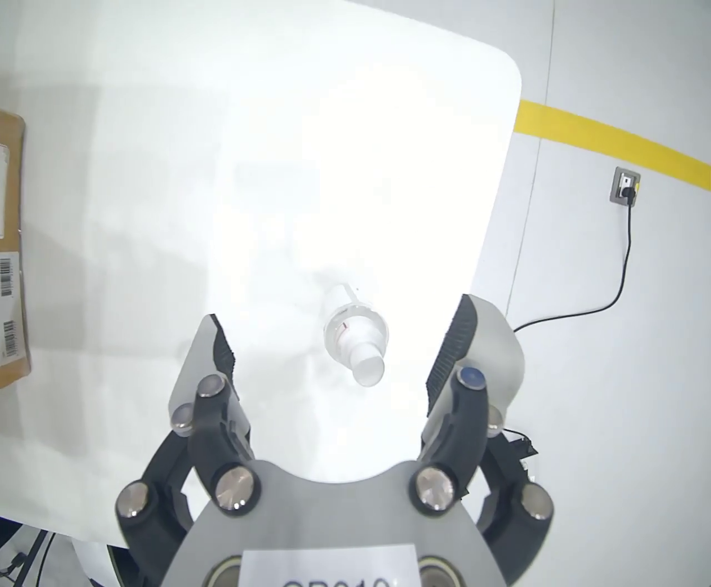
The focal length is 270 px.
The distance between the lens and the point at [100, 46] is 18.7cm.
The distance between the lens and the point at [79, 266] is 22.5cm.
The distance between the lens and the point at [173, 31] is 19.0cm.
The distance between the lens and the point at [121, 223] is 22.0cm.
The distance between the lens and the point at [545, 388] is 95.2cm.
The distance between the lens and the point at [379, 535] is 5.1cm.
